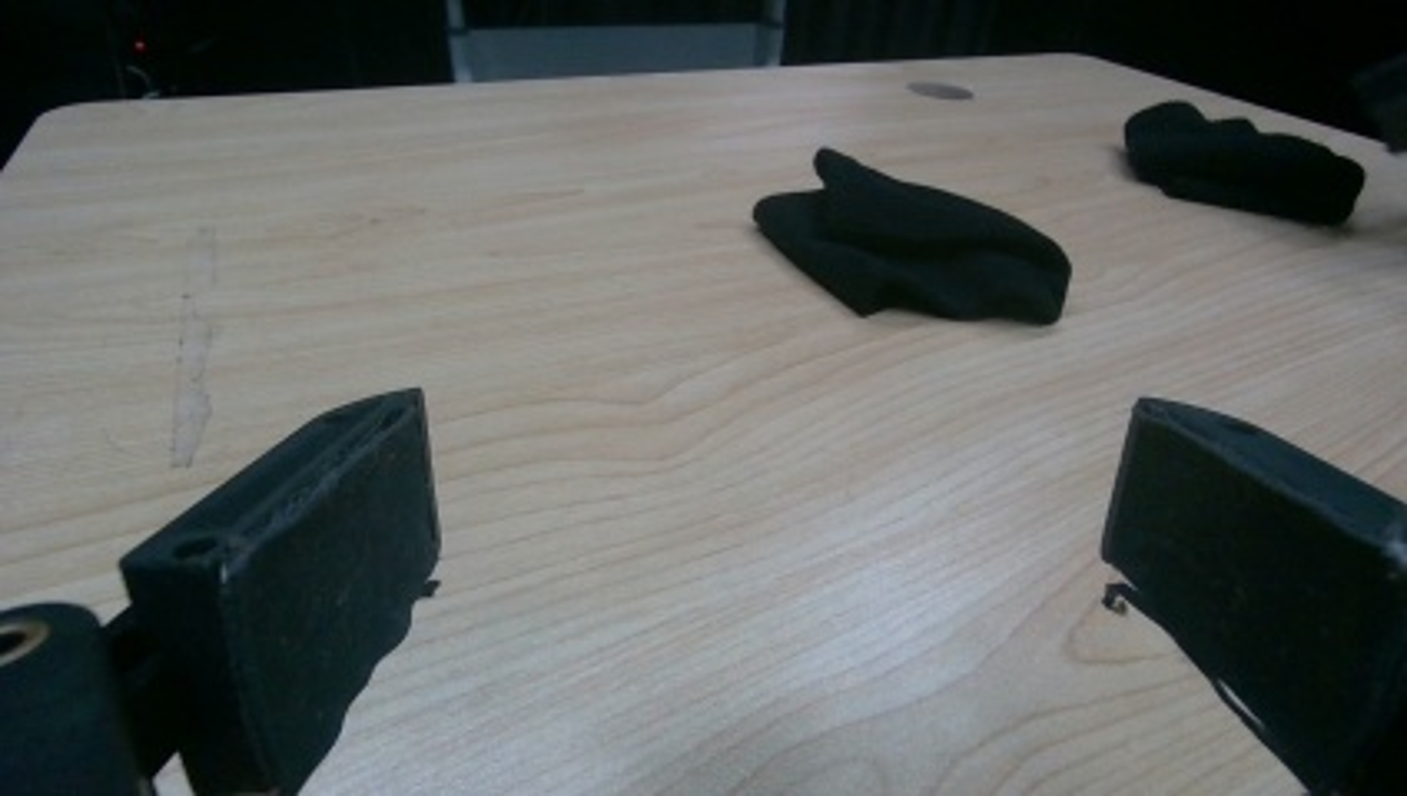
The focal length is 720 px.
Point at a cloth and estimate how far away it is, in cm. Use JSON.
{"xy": [897, 243], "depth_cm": 28.2}
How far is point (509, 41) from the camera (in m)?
1.423
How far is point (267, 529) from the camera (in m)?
0.060
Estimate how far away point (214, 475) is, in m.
0.182
